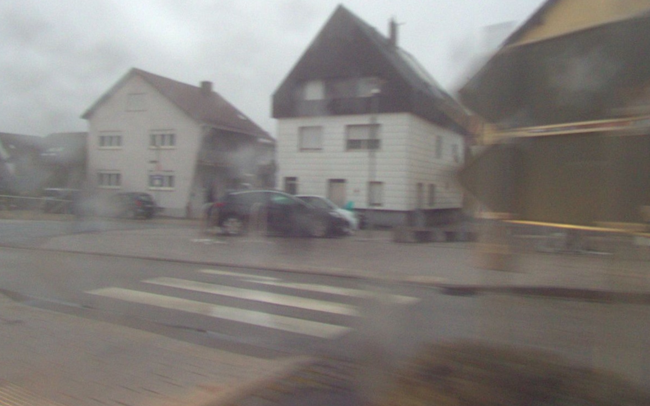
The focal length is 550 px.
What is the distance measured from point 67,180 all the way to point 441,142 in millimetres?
40557

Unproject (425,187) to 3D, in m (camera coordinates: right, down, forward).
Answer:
(5.99, -0.96, 33.58)

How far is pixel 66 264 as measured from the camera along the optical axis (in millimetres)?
9863

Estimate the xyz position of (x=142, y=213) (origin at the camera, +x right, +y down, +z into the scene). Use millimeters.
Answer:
(-11144, 636, 32909)

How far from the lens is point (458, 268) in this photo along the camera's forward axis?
993 centimetres

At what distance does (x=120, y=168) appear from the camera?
38.4 meters

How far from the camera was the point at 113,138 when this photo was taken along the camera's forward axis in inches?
1536

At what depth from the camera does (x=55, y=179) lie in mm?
52789

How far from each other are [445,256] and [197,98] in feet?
109

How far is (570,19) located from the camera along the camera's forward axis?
8.88 feet

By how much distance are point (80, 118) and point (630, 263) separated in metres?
37.9

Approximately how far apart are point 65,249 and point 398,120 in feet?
71.7

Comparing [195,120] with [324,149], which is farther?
[195,120]

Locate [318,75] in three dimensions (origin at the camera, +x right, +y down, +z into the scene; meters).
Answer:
(-0.47, -7.41, 32.77)

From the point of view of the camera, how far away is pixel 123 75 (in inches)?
1489

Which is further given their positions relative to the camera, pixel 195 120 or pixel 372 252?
pixel 195 120

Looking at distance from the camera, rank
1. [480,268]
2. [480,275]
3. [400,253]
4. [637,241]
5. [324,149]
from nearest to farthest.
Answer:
1. [637,241]
2. [480,275]
3. [480,268]
4. [400,253]
5. [324,149]

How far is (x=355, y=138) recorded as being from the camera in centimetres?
3204

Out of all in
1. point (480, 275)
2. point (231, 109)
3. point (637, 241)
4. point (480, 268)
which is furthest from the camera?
point (231, 109)

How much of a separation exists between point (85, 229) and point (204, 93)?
28684 millimetres

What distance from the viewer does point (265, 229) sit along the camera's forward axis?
1439 cm

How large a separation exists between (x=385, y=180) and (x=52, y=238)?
19.9 metres

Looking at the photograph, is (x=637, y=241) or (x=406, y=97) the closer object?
(x=637, y=241)
